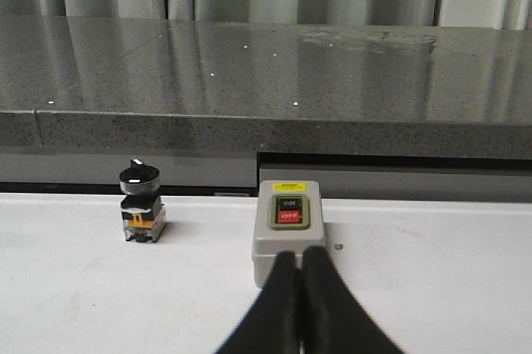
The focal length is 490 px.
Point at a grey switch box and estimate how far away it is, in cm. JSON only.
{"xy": [290, 224], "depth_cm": 39.1}
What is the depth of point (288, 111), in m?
0.519
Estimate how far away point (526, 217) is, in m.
0.514
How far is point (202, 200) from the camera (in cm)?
53.0
